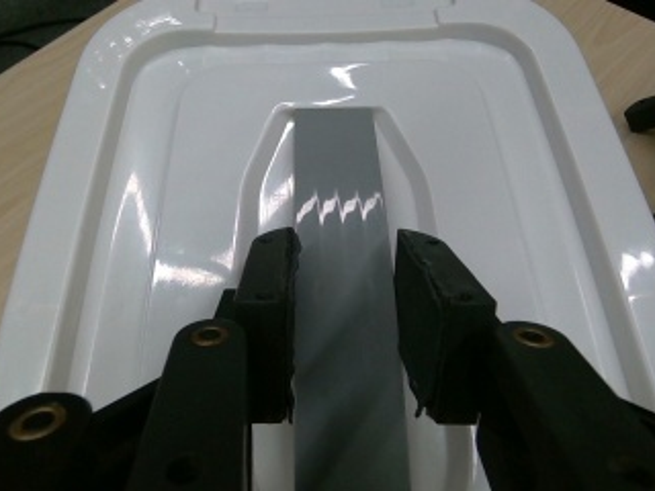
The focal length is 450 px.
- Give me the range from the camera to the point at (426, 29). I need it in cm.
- Its depth is about 16.4 centimetres.
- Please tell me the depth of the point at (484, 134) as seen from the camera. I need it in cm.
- Close to 14.6 centimetres.
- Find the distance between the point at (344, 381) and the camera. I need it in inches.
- Maybe 3.6 inches.
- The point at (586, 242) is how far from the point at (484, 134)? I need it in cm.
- It's about 4.8 centimetres.
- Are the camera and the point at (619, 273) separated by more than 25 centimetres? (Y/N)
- N
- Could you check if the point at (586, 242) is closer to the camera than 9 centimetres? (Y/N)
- N
